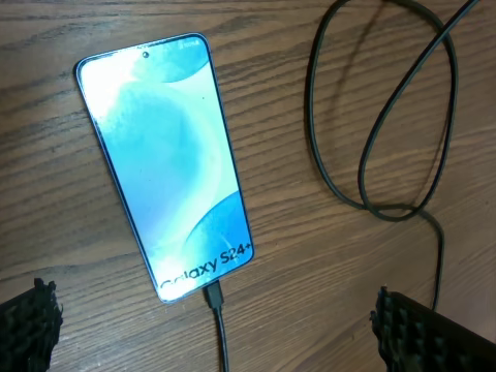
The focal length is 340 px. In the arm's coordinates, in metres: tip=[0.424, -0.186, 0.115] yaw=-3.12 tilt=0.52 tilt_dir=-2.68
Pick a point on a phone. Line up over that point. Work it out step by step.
Phone: at (149, 87)
Spot straight below the gripper: (126, 201)
Offset right in the image ≈ 0.015 m
Offset up in the image ≈ 0.064 m
Image right, in the arm's axes = (cos(yaw), sin(yaw)) = (cos(-3.12), sin(-3.12)) = (-1.000, -0.022)
Image up, in the arm's axes = (-sin(yaw), cos(yaw)) = (0.022, -1.000)
Move = offset right × image right + offset up × image up = 0.015 × (-1.000, -0.022) + 0.064 × (0.022, -1.000) = (-0.014, -0.064) m
Goal = tip + move = (0.424, -0.186) + (-0.014, -0.064) = (0.410, -0.250) m
Length of the move = √((-0.014)² + (-0.064)²) = 0.066 m
Already lined up (within 0.02 m)? 0.066 ≥ 0.02, so no
